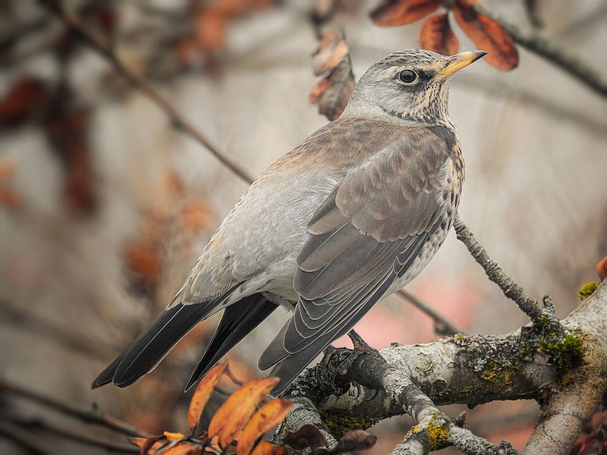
1. how far away is the bird seen at (326, 225) from the camera in this shot
(in m) Format: JSON
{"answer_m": 0.398}
2. Give the 3D distance separating pixel (147, 84) and the bird seen at (326, 225). (in m) Format: JSON
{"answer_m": 0.153}
3. Is pixel (514, 88) less than 1 m from the camera? Format: JSON
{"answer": true}
4. What distance is pixel (147, 84) from the camera at? (in m) Format: JSON
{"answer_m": 0.490}
5. What depth does the camera see pixel (481, 224) at? (in m) Format: JSON
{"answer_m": 0.475}
6. I'd like the distance from the camera to pixel (107, 93). (in m) Format: JSON
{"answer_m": 0.490}
